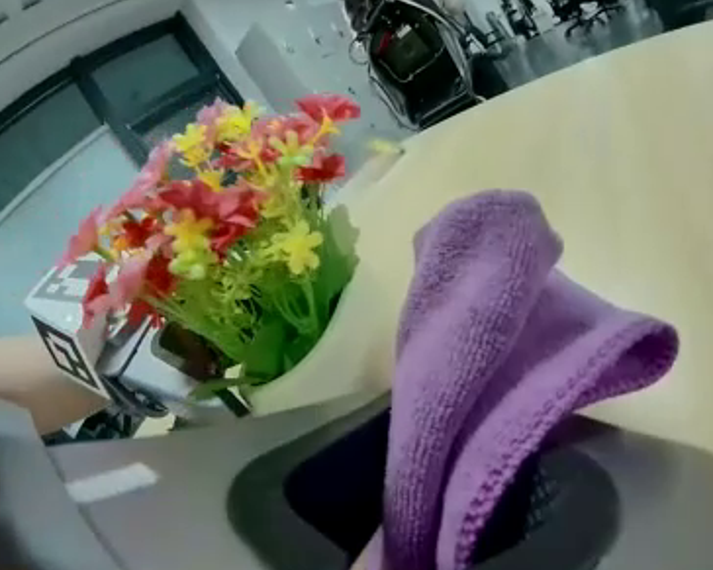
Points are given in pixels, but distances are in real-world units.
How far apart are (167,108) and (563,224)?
2.882 m

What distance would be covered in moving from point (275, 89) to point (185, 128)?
2.727 ft

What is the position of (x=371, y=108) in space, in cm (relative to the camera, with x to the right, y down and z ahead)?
(6.8, -144.4, 220.1)

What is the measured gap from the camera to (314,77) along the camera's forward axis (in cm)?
189.2

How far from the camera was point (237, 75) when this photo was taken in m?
2.121

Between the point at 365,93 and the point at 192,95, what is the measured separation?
1.483 m

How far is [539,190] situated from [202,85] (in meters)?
2.938

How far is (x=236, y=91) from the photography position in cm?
228.7

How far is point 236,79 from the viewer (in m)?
2.169

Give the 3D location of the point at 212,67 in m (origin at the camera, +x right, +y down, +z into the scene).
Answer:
(-1.385, -1.843, 2.205)

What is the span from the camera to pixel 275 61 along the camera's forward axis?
1822mm

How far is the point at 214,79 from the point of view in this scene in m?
2.232

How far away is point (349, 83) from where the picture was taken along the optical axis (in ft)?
6.782

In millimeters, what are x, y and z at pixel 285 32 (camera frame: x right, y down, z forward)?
(-621, -1779, 1737)

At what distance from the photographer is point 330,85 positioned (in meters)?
1.962

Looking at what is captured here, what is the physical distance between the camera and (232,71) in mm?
2121
